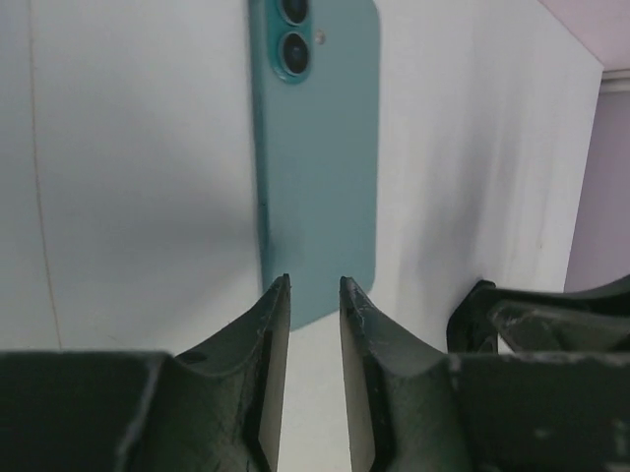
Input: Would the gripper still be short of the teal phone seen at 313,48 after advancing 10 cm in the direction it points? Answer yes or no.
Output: no
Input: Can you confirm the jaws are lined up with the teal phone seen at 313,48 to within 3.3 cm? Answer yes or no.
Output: no
